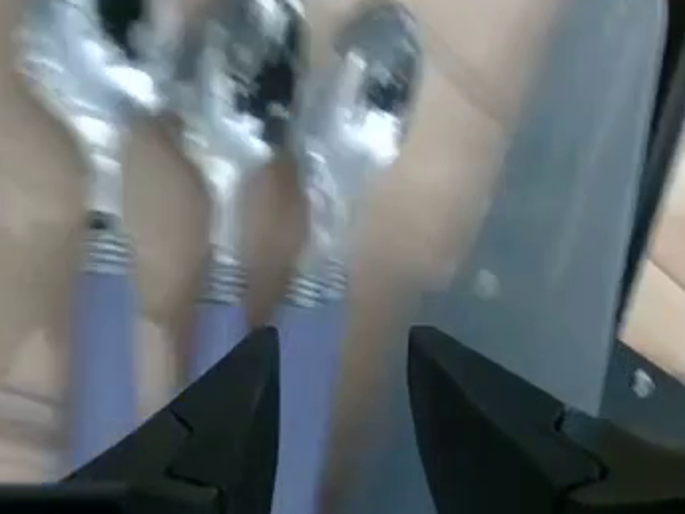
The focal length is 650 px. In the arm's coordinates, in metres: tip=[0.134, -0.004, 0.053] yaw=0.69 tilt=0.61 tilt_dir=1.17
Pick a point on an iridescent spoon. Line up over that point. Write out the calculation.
Iridescent spoon: at (100, 28)
Where the gripper would land: (193, 290)
Gap right in the picture ≈ -0.026 m
Gap up in the picture ≈ 0.060 m
Picture right, in the arm's axes = (cos(yaw), sin(yaw)) = (cos(0.69), sin(0.69)) = (0.771, 0.637)
Picture up, in the arm's axes = (-sin(yaw), cos(yaw)) = (-0.637, 0.771)
Move = gap right · picture right + gap up · picture up = -0.026 · (0.771, 0.637) + 0.060 · (-0.637, 0.771) = (-0.058, 0.030) m
Target = tip + move = (0.134, -0.004) + (-0.058, 0.030) = (0.076, 0.026) m
Length of the move = √((-0.058)² + 0.030²) = 0.065 m
Lined up to begin with (within 0.02 m)? 0.065 ≥ 0.02, so no
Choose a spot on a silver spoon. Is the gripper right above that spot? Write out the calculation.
Silver spoon: at (245, 44)
Where the gripper would land: (193, 290)
Gap right in the picture ≈ 0.007 m
Gap up in the picture ≈ 0.060 m
Picture right, in the arm's axes = (cos(yaw), sin(yaw)) = (cos(0.69), sin(0.69)) = (0.771, 0.637)
Picture up, in the arm's axes = (-sin(yaw), cos(yaw)) = (-0.637, 0.771)
Move = gap right · picture right + gap up · picture up = 0.007 · (0.771, 0.637) + 0.060 · (-0.637, 0.771) = (-0.033, 0.051) m
Target = tip + move = (0.134, -0.004) + (-0.033, 0.051) = (0.101, 0.047) m
Length of the move = √((-0.033)² + 0.051²) = 0.061 m
Lined up (within 0.02 m)? 0.061 ≥ 0.02, so no
